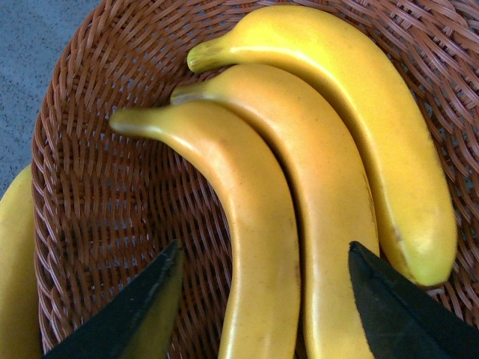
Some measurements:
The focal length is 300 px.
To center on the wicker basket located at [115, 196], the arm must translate left.
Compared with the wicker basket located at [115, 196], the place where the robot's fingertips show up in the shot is lower.
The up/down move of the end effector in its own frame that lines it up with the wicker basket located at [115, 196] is 29 mm down.
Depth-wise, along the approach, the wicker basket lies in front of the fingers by 78 mm.
